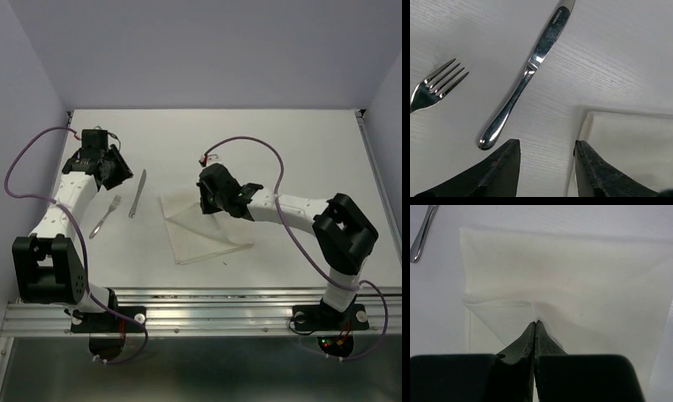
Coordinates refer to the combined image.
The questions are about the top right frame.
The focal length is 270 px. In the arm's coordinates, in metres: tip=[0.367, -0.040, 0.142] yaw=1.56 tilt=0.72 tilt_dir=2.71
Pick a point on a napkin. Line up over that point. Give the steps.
Napkin: pixel (658, 145)
Spot straight below the gripper: (507, 101)
Offset right in the picture ≈ 0.192 m
Offset up in the picture ≈ -0.073 m
Picture right, in the arm's axes = (cos(yaw), sin(yaw)) = (cos(1.56), sin(1.56)) = (0.011, 1.000)
Picture up, in the arm's axes = (-sin(yaw), cos(yaw)) = (-1.000, 0.011)
Move = offset right × picture right + offset up × picture up = 0.192 × (0.011, 1.000) + (-0.073) × (-1.000, 0.011) = (0.075, 0.191) m
Target = tip + move = (0.367, -0.040) + (0.075, 0.191) = (0.442, 0.151) m
Distance to move = √(0.075² + 0.191²) = 0.205 m
Lined up before moving (within 0.02 m)? 0.205 ≥ 0.02, so no
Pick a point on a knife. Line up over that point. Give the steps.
Knife: pixel (531, 70)
Spot straight below the gripper: (507, 101)
Offset right in the picture ≈ 0.026 m
Offset up in the picture ≈ 0.030 m
Picture right, in the arm's axes = (cos(yaw), sin(yaw)) = (cos(1.56), sin(1.56)) = (0.011, 1.000)
Picture up, in the arm's axes = (-sin(yaw), cos(yaw)) = (-1.000, 0.011)
Move = offset right × picture right + offset up × picture up = 0.026 × (0.011, 1.000) + 0.030 × (-1.000, 0.011) = (-0.030, 0.026) m
Target = tip + move = (0.367, -0.040) + (-0.030, 0.026) = (0.337, -0.014) m
Distance to move = √((-0.030)² + 0.026²) = 0.040 m
Lined up before moving (within 0.02 m)? 0.040 ≥ 0.02, so no
